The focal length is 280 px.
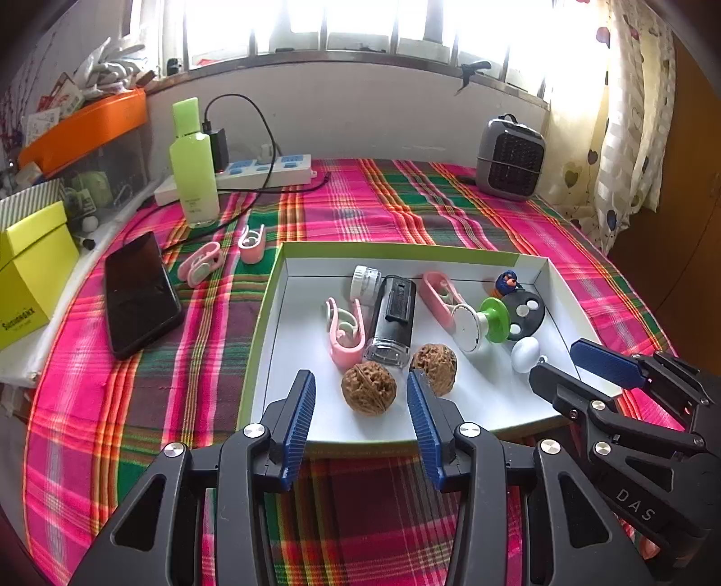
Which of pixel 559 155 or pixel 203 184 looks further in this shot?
pixel 559 155

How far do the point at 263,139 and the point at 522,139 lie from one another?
475 millimetres

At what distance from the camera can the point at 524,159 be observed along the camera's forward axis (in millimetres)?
342

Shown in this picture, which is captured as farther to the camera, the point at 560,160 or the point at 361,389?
the point at 560,160

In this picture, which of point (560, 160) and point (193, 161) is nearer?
point (193, 161)

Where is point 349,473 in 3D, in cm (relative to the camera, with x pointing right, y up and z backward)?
(-0.6, -8.9, -12.9)

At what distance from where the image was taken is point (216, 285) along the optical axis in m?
0.22

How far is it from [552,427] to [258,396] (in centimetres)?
18.4

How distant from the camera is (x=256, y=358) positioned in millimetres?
142

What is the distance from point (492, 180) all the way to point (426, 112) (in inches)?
9.75

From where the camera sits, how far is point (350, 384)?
143 mm

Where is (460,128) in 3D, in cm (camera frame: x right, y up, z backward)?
(22.9, 40.5, -51.0)

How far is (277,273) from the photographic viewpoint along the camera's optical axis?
0.19 m

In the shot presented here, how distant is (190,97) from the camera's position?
1.157 feet

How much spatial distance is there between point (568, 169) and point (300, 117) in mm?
656

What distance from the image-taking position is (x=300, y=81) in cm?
39.7

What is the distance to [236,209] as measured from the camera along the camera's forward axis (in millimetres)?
314

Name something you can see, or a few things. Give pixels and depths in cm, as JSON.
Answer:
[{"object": "small white capped jar", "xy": [366, 280], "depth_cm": 19.3}, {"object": "green bottle", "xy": [194, 166], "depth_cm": 23.3}, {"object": "pink clip", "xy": [344, 331], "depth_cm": 17.7}, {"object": "black phone", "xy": [139, 290], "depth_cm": 19.2}, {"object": "white tray", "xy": [450, 261], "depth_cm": 22.0}, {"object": "walnut", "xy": [368, 387], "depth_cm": 13.9}]
